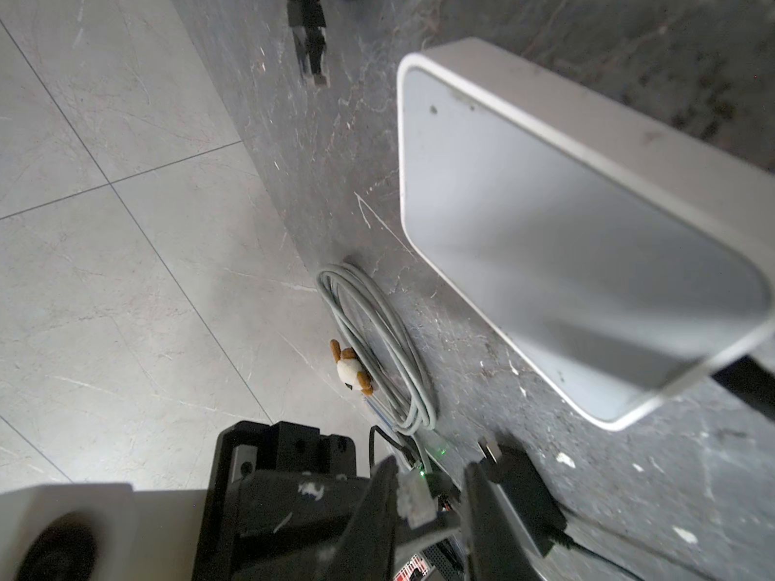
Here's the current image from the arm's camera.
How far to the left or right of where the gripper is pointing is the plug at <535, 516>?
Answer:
Close to 6.4 cm right.
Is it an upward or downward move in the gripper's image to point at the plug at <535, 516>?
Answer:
Shift down, then it points at the plug at <535, 516>.
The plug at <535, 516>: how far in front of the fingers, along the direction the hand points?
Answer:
That'd be 5.4 cm.
